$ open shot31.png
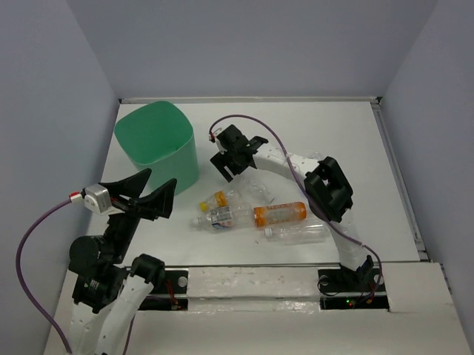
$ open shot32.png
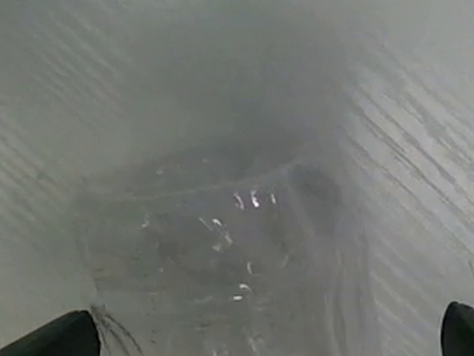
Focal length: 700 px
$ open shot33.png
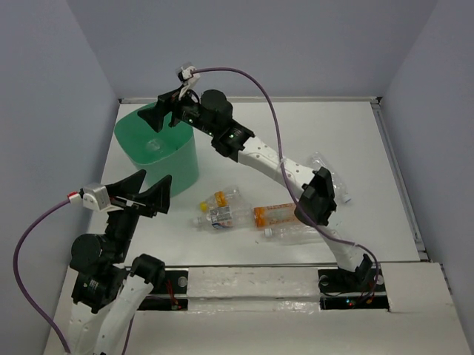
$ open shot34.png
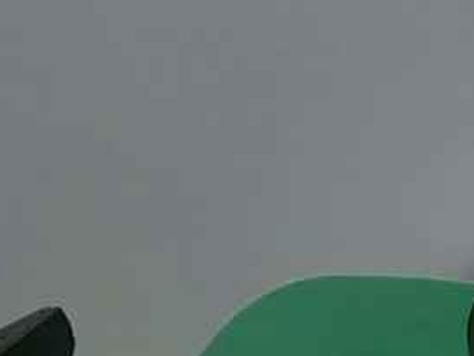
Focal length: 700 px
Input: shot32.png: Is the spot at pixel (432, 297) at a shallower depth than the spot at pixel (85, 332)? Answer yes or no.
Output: No
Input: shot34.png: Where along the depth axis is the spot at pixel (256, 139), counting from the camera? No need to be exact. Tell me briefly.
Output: The camera is 474mm from the spot at pixel (256, 139).
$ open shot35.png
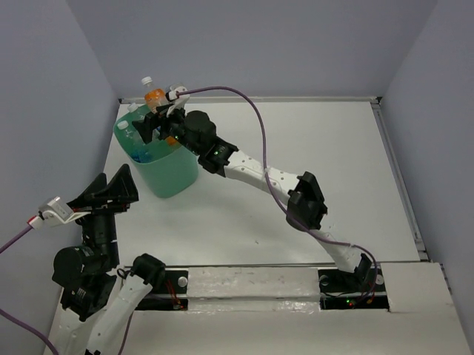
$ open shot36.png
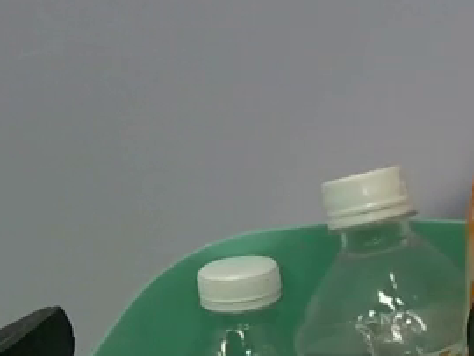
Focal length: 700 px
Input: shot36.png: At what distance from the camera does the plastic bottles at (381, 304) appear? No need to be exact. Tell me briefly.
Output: The plastic bottles at (381, 304) sit about 222mm away.
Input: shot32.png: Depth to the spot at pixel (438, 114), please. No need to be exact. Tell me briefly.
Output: Around 189mm.
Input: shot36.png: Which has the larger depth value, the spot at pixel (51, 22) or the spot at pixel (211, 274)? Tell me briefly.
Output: Looks like the spot at pixel (51, 22).
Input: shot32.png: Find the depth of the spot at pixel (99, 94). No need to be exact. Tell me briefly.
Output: 184mm or so.
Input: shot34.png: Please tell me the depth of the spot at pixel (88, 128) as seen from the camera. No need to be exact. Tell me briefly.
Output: 433mm, roughly.
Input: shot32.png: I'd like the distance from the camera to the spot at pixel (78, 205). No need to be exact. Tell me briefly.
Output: 190mm from the camera.
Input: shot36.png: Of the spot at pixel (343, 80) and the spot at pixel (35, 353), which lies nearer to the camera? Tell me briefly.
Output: I'd say the spot at pixel (35, 353).
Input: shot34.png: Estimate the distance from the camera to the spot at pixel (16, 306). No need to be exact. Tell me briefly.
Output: Its depth is about 463mm.
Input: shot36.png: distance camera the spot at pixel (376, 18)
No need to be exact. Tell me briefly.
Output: Its depth is about 493mm.
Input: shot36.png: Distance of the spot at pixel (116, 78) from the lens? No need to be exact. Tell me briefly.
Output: I'd estimate 413mm.
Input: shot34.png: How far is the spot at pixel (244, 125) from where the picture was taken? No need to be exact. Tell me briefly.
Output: Its depth is about 468mm.
